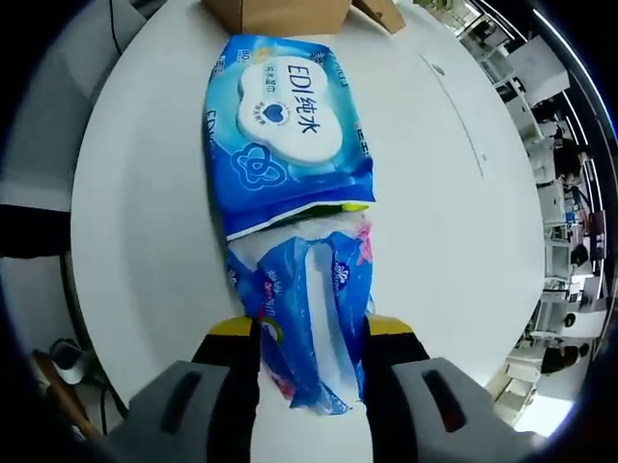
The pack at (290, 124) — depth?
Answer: 0.122m
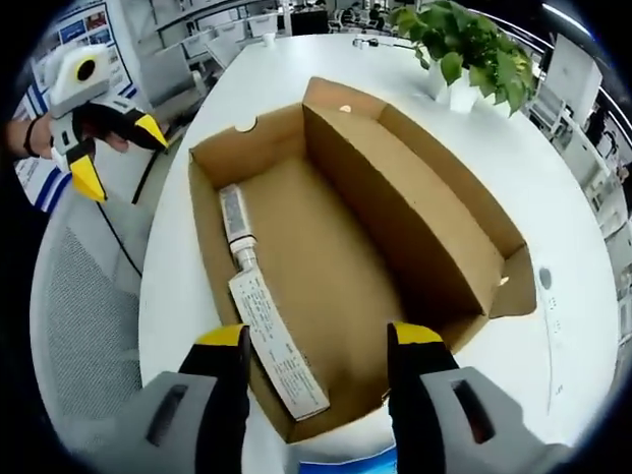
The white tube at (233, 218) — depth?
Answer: 0.225m
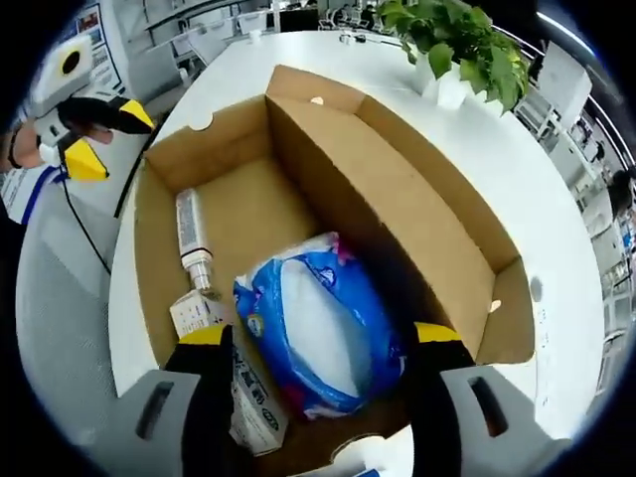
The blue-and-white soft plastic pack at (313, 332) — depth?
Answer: 0.118m
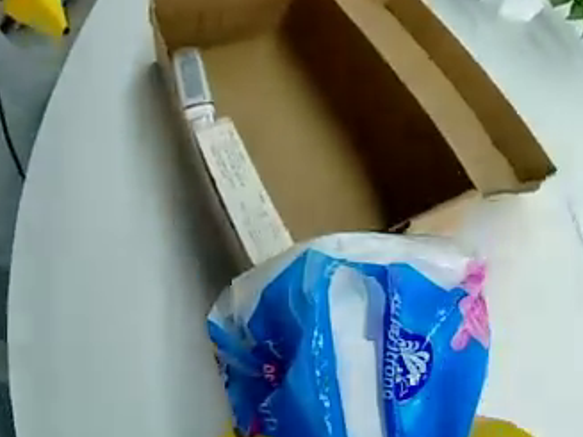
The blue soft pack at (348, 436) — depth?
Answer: 0.064m
